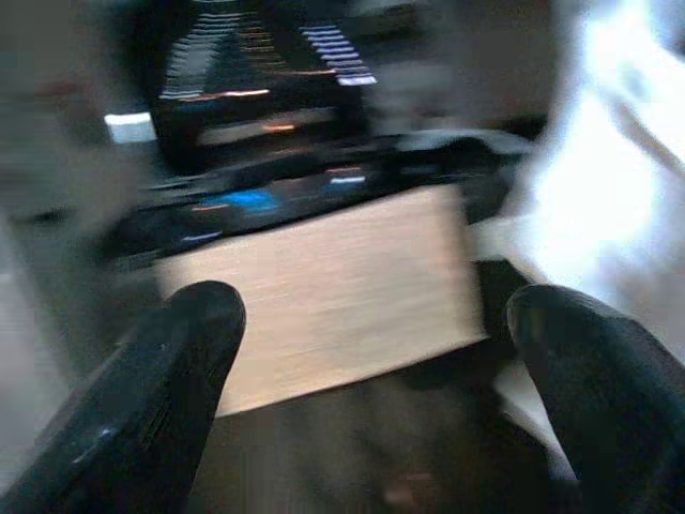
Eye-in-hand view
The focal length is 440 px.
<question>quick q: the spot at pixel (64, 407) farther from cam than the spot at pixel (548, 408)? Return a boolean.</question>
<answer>False</answer>
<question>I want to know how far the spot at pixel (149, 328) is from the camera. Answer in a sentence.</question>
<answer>The camera sees the spot at pixel (149, 328) at a depth of 2.9 inches.</answer>
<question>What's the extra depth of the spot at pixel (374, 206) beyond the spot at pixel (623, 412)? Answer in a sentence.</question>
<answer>The depth of the spot at pixel (374, 206) exceeds that of the spot at pixel (623, 412) by 14.0 inches.</answer>
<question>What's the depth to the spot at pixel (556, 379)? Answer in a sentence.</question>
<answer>The camera sees the spot at pixel (556, 379) at a depth of 3.3 inches.</answer>
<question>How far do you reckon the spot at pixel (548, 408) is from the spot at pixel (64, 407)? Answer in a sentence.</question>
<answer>The actual distance between the spot at pixel (548, 408) and the spot at pixel (64, 407) is close to 3.4 inches.</answer>
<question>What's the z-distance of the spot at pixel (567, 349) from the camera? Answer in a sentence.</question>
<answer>From the lens, the spot at pixel (567, 349) is about 3.1 inches away.</answer>
